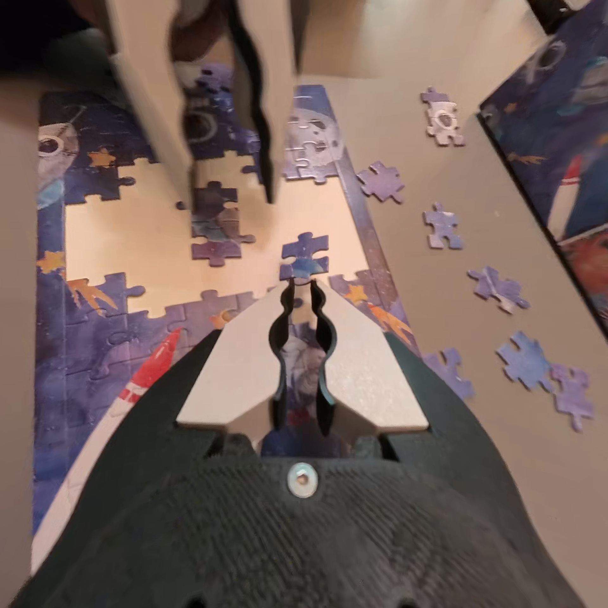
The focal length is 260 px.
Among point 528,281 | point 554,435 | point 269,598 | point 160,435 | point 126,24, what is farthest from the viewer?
point 528,281

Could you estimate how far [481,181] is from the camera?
22.1 cm

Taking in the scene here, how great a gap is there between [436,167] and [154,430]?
263 mm

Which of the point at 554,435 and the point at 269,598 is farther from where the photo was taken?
the point at 554,435

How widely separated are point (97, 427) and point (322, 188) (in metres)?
0.20

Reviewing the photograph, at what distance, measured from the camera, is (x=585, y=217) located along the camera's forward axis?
19.3 cm

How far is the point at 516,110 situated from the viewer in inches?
8.58

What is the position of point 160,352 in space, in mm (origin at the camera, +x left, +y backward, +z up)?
(83, -147, -28)

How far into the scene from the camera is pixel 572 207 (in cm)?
19.8

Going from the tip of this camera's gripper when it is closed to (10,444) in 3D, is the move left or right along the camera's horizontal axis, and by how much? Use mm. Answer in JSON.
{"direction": "left", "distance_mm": 144}

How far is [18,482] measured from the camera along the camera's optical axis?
0.12m

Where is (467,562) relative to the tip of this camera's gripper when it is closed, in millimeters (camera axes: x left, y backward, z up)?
(-26, 112, -55)

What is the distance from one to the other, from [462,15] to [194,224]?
39.2cm

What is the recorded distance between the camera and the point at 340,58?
24.1 centimetres

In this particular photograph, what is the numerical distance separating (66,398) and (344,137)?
0.26 meters

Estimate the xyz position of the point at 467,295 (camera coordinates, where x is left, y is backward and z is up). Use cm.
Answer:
(-12.0, -18.7, 0.6)

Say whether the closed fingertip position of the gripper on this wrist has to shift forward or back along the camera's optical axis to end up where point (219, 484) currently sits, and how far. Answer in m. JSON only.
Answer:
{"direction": "back", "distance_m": 0.104}

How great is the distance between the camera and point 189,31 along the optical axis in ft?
0.49

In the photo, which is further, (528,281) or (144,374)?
(528,281)

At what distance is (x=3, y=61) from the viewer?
0.18 metres

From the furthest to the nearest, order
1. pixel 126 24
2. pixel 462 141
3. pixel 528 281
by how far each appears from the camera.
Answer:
pixel 462 141, pixel 528 281, pixel 126 24

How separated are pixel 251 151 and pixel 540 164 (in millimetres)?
235

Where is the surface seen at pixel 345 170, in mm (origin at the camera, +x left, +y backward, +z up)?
(-34, -204, 107)

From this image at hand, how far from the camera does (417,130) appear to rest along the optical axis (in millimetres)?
228

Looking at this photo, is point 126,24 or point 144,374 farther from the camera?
point 144,374

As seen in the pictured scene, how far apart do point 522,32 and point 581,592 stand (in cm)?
51.2

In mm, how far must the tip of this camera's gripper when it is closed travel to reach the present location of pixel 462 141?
210
